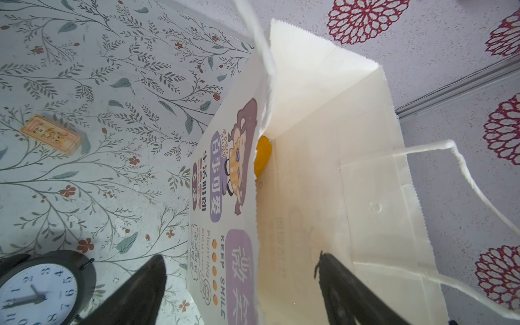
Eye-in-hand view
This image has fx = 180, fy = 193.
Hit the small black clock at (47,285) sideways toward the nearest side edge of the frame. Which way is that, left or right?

left

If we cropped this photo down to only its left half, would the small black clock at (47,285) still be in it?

yes

